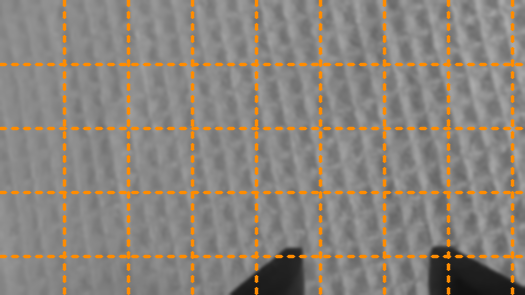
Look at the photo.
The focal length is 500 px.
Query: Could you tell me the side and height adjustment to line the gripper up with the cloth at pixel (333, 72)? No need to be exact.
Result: left: 7 mm, then up: 34 mm
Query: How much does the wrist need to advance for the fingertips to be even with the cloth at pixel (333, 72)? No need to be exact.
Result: 55 mm
